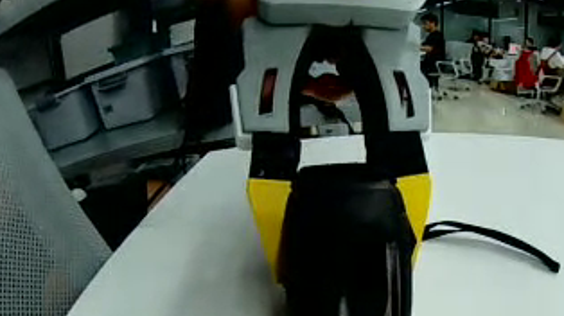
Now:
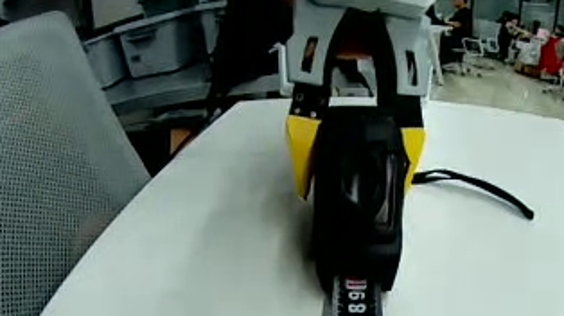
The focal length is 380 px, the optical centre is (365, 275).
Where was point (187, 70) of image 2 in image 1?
[160, 119]
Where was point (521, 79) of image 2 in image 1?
[498, 97]
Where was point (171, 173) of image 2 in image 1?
[136, 241]
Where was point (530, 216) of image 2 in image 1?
[554, 266]
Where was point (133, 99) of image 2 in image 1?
[107, 152]
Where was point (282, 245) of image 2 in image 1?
out of view
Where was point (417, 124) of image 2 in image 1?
[420, 169]
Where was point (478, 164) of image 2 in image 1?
[480, 202]
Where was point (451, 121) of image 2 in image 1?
[441, 153]
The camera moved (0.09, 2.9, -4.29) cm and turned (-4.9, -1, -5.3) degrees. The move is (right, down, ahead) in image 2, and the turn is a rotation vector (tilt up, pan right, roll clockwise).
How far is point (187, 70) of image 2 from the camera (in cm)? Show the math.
In image 1: (160, 119)
Lens distortion: too large to triangulate
Depth by eye: about 112.2 cm
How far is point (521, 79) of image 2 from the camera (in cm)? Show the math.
In image 1: (498, 97)
Lens distortion: too large to triangulate
Depth by eye: about 446.0 cm
